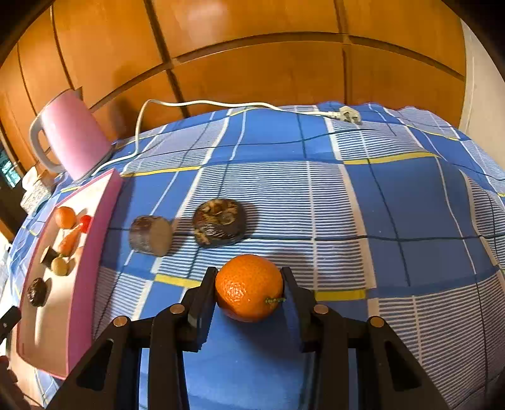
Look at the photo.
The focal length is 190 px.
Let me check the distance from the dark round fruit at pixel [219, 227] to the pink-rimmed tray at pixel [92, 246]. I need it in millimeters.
Approximately 150 mm.
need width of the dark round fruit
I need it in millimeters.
Approximately 44 mm.
